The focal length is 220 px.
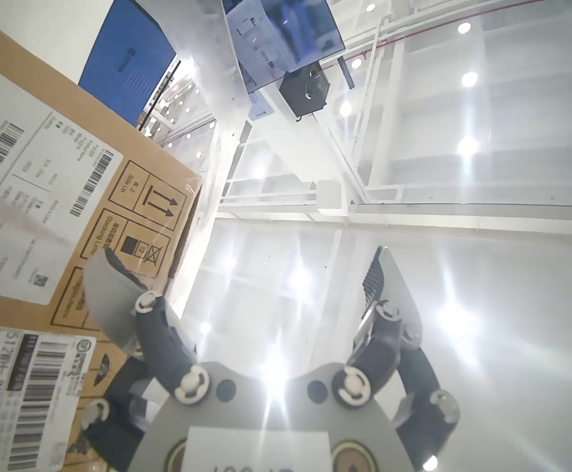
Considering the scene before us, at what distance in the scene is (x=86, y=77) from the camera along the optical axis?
2273 millimetres

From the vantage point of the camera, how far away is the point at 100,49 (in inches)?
91.07

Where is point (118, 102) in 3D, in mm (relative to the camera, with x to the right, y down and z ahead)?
(-1947, -1725, 2543)

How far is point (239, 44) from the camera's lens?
2.231 metres

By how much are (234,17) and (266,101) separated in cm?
158.2

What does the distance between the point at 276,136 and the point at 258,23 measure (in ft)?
7.671

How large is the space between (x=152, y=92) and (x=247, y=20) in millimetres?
1643

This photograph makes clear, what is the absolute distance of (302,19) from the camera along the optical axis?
6.009ft

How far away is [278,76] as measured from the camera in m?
2.509

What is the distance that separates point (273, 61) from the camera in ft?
7.668

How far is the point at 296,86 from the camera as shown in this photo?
3.433 meters

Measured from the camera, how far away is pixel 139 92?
269.2 centimetres

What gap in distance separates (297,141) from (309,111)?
0.575 m

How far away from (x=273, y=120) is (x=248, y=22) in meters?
1.954

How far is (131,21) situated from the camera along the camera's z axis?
8.130 ft

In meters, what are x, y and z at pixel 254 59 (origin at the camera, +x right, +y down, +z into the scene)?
(-0.216, -2.075, 2.372)

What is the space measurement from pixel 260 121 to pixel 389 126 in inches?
117.94

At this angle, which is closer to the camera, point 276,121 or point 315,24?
point 315,24

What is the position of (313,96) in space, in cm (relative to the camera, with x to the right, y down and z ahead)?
(69.0, -245.8, 359.2)
